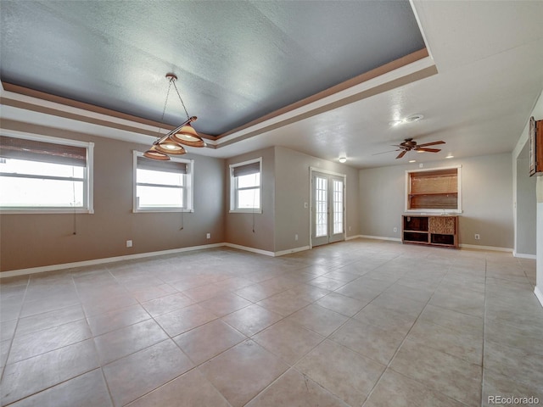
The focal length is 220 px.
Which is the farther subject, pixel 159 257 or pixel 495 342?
pixel 159 257

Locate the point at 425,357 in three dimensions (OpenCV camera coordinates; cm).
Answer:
(117, 117, 168)

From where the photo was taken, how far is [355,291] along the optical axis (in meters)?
2.97

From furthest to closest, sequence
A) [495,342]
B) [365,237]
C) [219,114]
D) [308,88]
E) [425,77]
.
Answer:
1. [365,237]
2. [219,114]
3. [308,88]
4. [425,77]
5. [495,342]

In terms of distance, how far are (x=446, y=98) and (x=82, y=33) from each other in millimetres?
4231

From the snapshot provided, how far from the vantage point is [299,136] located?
4.45 m

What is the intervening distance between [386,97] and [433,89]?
51cm

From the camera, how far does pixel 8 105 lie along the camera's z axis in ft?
10.2

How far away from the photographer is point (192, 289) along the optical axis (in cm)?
305

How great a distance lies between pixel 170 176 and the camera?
546 centimetres

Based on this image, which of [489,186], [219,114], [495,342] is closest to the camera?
[495,342]

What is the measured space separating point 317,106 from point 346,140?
1638 mm

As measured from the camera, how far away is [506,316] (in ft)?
7.51

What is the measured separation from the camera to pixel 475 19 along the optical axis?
169 centimetres

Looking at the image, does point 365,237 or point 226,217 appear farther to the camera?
point 365,237

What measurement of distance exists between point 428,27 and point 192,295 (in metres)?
3.62

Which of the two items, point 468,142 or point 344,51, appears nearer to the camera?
point 344,51

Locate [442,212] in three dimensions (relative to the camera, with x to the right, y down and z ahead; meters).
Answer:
(5.06, 0.26, 6.56)

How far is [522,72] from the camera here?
7.57 feet

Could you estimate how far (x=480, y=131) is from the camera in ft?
13.6

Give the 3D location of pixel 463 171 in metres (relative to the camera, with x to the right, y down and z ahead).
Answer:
(5.38, -0.89, 6.21)

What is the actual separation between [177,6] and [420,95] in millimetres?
2837

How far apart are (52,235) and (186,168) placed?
285cm
